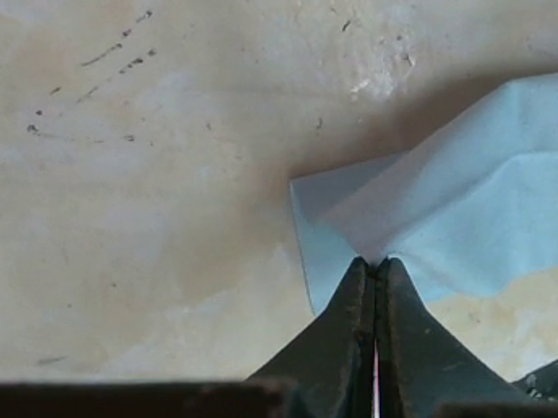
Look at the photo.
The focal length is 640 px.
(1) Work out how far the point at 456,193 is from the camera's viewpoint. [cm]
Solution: 15.0 centimetres.
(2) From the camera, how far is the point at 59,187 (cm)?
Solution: 16.0 centimetres.
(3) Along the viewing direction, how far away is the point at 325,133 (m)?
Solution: 0.172 metres.
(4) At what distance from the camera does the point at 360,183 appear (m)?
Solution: 0.175 metres.
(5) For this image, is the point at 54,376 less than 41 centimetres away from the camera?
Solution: Yes.
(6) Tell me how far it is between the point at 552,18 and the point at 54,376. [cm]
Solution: 17.2 centimetres.
